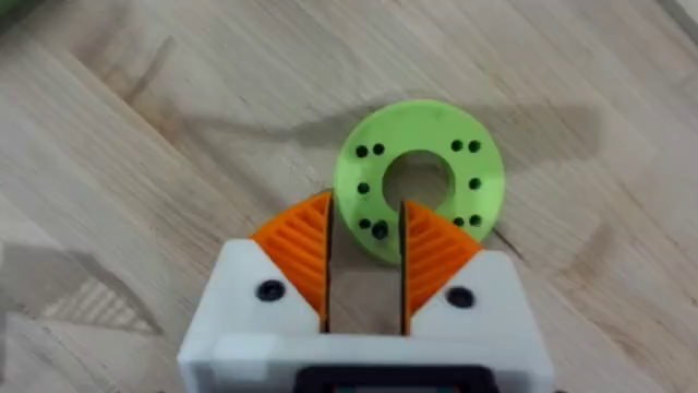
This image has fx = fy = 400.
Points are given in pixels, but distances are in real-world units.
The Euclidean distance from the point at [531, 259] to the point at [659, 19] measures 147 mm.
In camera coordinates, the point at [531, 259] has a depth of 227 mm.
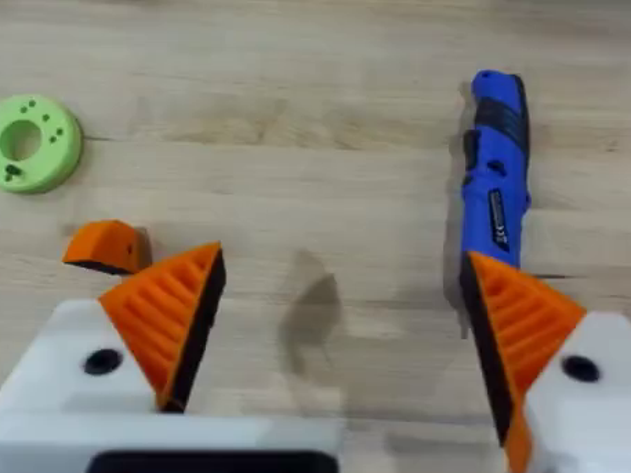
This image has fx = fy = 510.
The Euclidean distance from the blue screwdriver at [497, 167] to the point at [529, 200] measures 43 mm.
In camera coordinates, the blue screwdriver at [497, 167] has a depth of 402 mm.
